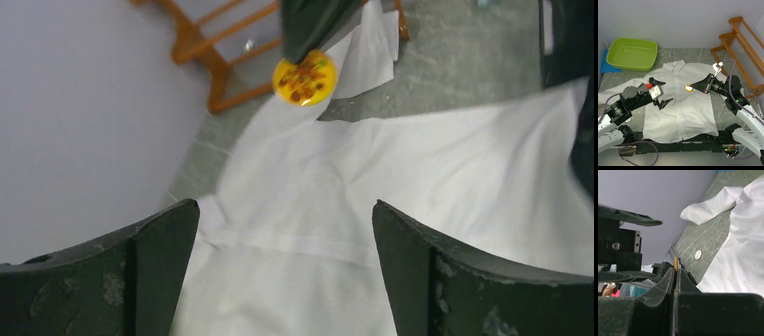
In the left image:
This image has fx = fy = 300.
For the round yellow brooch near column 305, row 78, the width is 3.0 cm.
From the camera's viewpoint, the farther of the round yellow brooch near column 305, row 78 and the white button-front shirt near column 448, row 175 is the white button-front shirt.
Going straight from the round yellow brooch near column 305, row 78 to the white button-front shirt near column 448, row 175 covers 27.1 cm.
